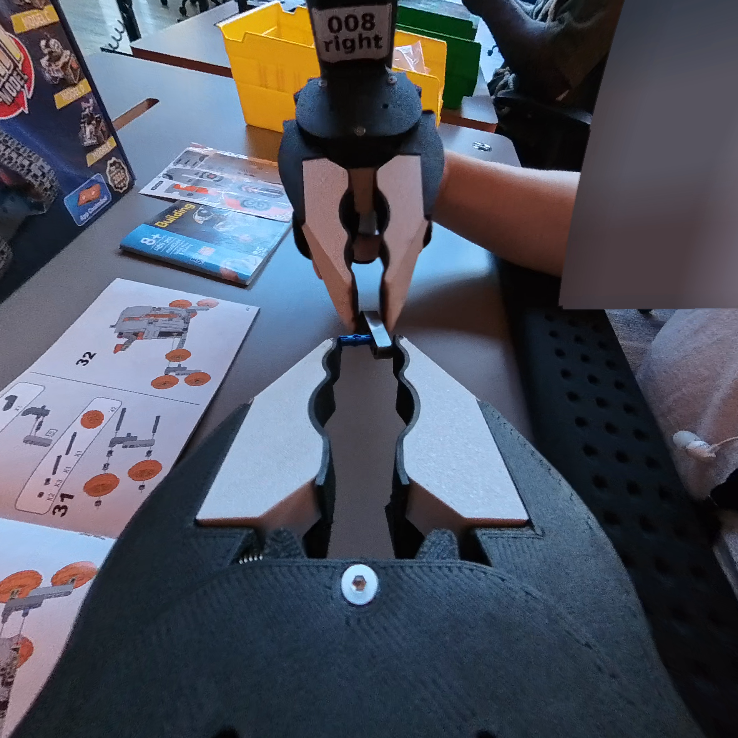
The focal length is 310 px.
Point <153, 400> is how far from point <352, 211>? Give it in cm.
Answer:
18.1 centimeters
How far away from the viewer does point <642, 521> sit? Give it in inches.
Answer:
7.6 inches
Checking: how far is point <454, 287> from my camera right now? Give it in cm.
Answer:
32.5 centimeters
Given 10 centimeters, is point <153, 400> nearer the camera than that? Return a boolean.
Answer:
false
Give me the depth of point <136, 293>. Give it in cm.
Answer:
26.2 centimeters
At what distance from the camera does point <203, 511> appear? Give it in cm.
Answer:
6.5 centimeters
